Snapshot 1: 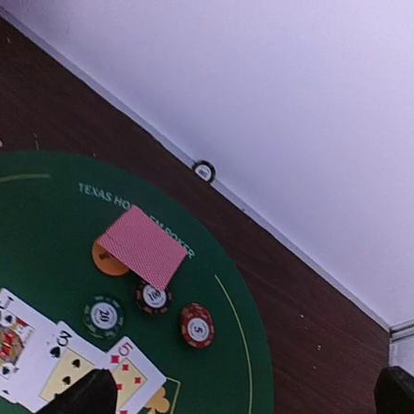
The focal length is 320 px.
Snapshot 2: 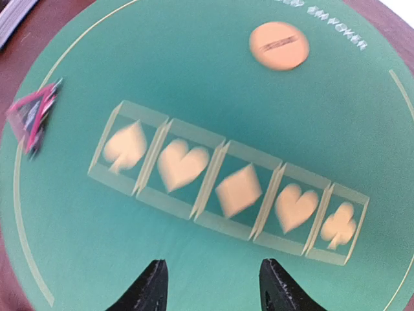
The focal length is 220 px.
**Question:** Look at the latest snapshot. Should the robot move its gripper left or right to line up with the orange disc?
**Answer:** Right

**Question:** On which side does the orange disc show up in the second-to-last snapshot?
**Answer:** Left

